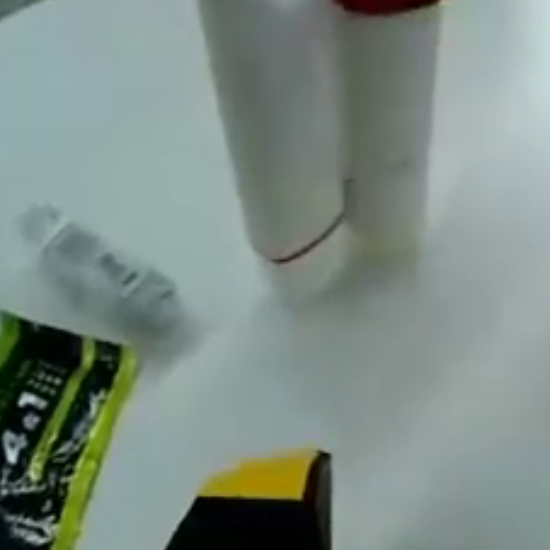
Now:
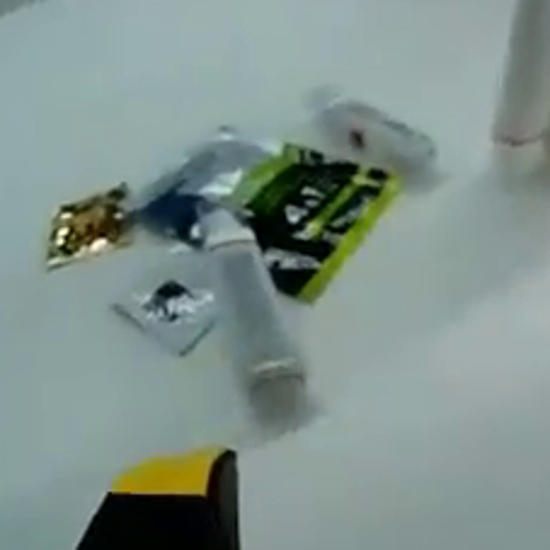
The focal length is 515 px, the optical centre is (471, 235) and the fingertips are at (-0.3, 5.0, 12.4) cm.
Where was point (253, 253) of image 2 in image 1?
out of view
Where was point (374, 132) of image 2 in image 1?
[89, 282]
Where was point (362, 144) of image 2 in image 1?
[81, 302]
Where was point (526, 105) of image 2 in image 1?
[280, 201]
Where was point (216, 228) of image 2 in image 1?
out of view
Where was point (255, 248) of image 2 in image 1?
out of view
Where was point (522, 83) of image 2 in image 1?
[259, 168]
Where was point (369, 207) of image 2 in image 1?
[99, 414]
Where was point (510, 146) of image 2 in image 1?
[278, 265]
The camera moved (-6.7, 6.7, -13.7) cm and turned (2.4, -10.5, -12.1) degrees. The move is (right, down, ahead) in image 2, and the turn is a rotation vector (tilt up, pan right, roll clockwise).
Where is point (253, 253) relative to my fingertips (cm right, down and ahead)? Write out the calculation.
In image 1: out of view, so can't triangulate
Depth ~ 23.7 cm
Right of the camera ~ -10.7 cm
Down from the camera ~ 0.9 cm
From the fingertips = (right, down, depth) - fingertips = (-10.7, 0.9, 23.7) - (-0.3, 5.0, 12.4) = (-10.4, -4.1, 11.3) cm
Between the fingers? no
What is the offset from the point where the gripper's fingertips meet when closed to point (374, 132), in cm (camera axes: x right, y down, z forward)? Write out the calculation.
In image 1: (89, 282)
Lens distortion: too large to triangulate
Depth ~ 34.1 cm
Right of the camera ~ -6.6 cm
Down from the camera ~ -7.0 cm
From the fingertips = (right, down, depth) - fingertips = (-6.6, -7.0, 34.1) - (-0.3, 5.0, 12.4) = (-6.3, -12.0, 21.7) cm
Between the fingers? no
